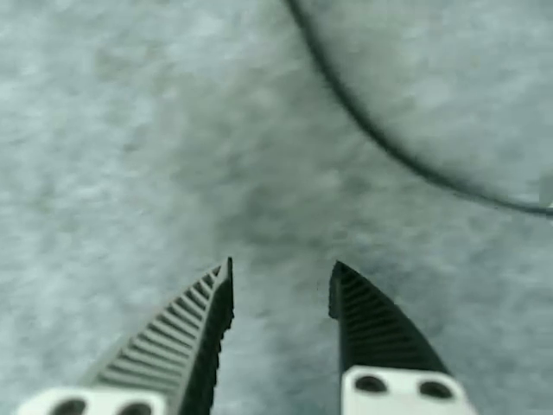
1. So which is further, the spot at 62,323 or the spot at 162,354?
the spot at 62,323
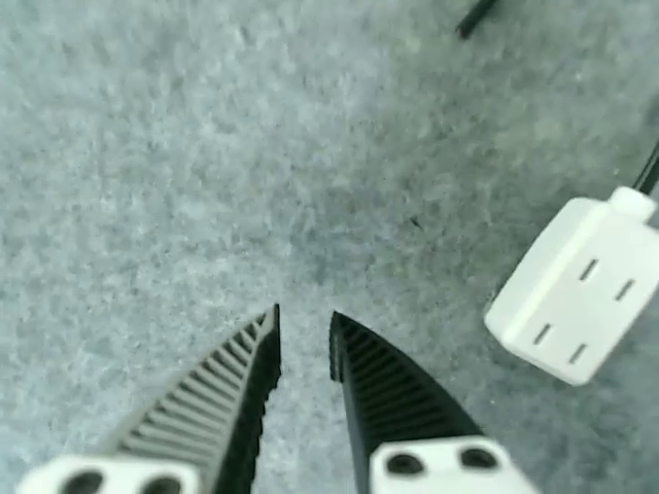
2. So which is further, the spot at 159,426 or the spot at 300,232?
the spot at 300,232
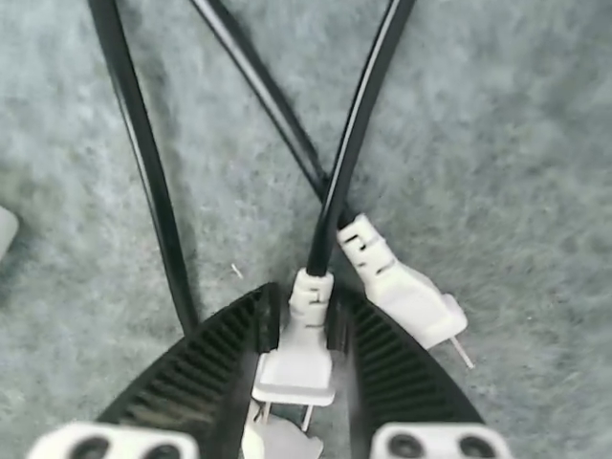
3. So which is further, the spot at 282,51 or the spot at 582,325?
the spot at 582,325
